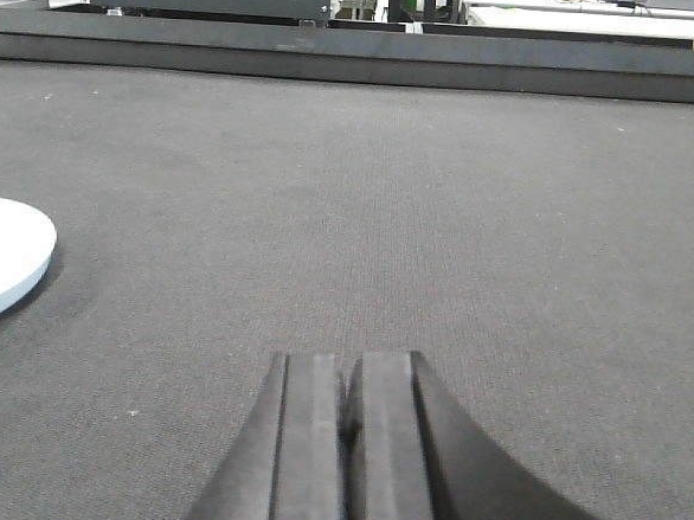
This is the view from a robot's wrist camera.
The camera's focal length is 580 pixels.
Which of these two is further from the camera: the spot at pixel [290, 301], the spot at pixel [160, 506]?
The spot at pixel [290, 301] is deeper.
Pick the farther one: the spot at pixel [583, 90] or the spot at pixel [673, 399].
The spot at pixel [583, 90].
Next, the distance between the spot at pixel [290, 301] and the spot at pixel [418, 257]. Report lengths in inches. Roughly is fine.
Around 5 inches, point to point.
Does the spot at pixel [418, 257] lie farther from the camera than the spot at pixel [332, 173]? Yes or no?
no
